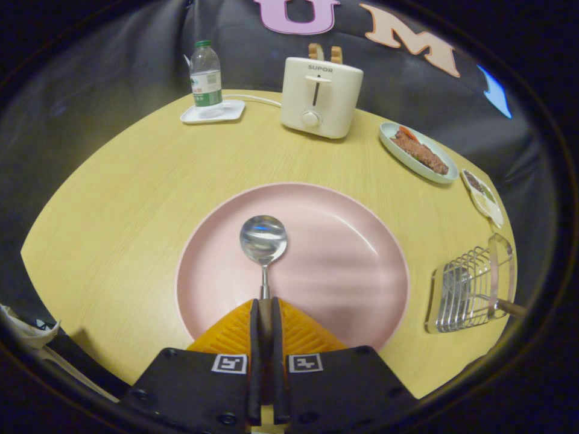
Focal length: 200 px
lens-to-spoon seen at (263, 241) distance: 17.8 cm
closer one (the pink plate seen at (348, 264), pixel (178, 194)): The pink plate seen at (348, 264)
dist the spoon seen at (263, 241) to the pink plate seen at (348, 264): 8.6 cm
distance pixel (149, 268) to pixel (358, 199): 26.2 cm
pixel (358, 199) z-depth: 24.4 cm
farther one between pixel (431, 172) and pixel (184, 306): Pixel (431, 172)
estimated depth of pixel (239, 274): 16.5 cm
